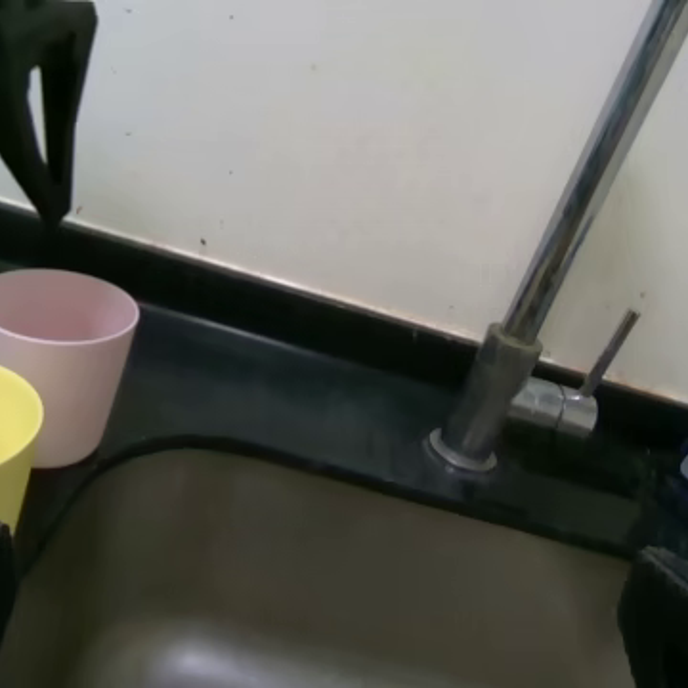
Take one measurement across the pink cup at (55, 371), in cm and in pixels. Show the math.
True span ≈ 10.4 cm
Edges: (55, 270), (55, 467)
Span in the image = 467 − 270 = 197 px
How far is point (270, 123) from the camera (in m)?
0.470
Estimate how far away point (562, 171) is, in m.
0.474
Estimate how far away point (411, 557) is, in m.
0.423
